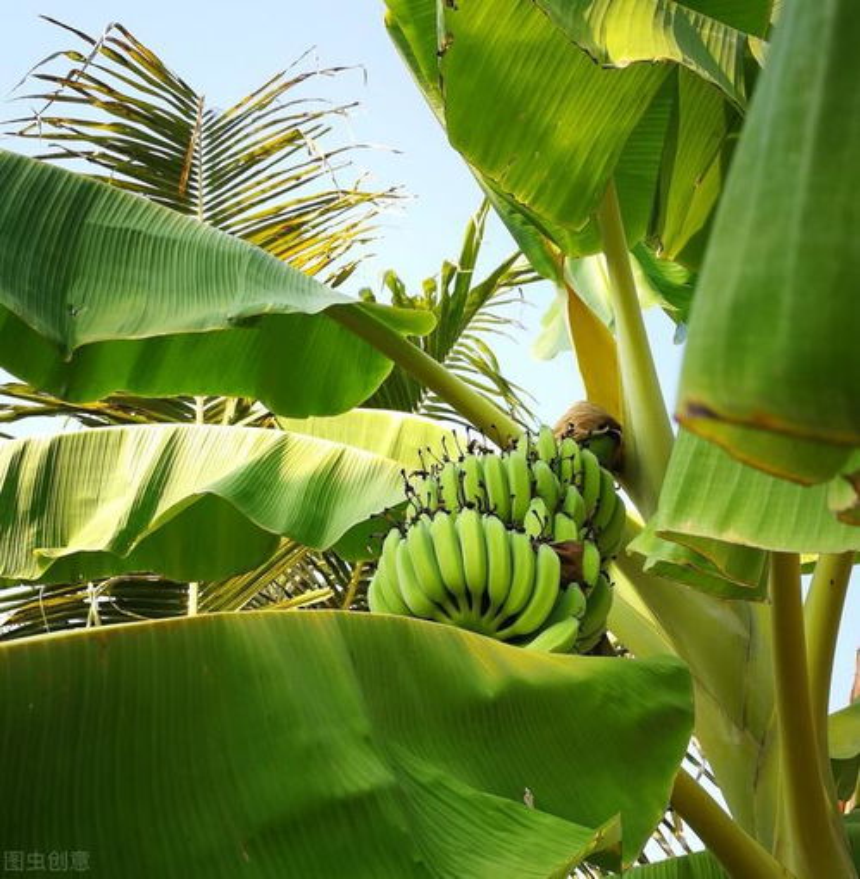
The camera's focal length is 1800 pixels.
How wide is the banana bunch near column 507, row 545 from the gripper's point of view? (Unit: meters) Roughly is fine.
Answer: Somewhere near 0.33 meters.
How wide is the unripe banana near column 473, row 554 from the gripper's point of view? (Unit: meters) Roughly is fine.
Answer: Somewhere near 0.03 meters.
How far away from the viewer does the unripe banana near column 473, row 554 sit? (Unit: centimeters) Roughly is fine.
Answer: 230 centimeters or so.
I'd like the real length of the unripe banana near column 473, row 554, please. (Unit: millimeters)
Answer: Probably 131 millimeters.
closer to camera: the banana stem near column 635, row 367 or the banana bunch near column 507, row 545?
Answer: Going with the banana bunch.
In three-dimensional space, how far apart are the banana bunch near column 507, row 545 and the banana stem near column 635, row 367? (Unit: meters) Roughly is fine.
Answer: ~0.57 meters
